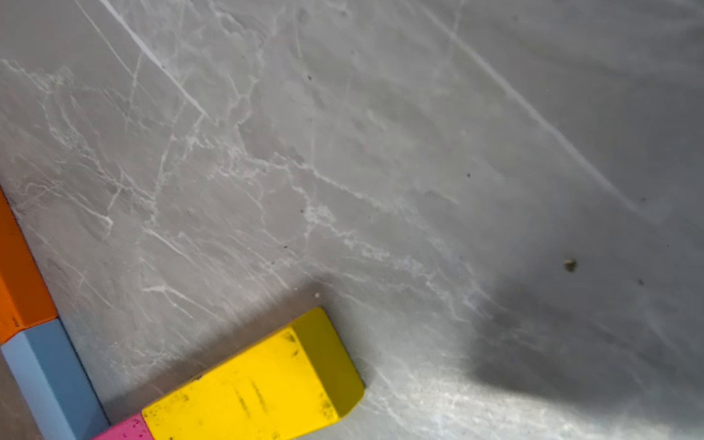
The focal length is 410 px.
How far does pixel (547, 288) lie from the point of view of this shot?
A) 9.2cm
B) 5.4cm
A)
What depth does the camera see pixel (34, 296) at?
A) 21.5cm
B) 52.3cm
C) 33.5cm
A)
At what distance from the camera does pixel (547, 49) appear?
A) 1.3cm
B) 8.5cm
C) 2.5cm
D) 4.6cm
B)
Tell me the distance from the camera to pixel (423, 315).
A) 11.2cm
B) 6.7cm
A)
Taking depth into account, what's the distance between pixel (73, 151) and pixel (655, 339)?
A) 21.0cm
B) 8.0cm
C) 13.0cm
A)
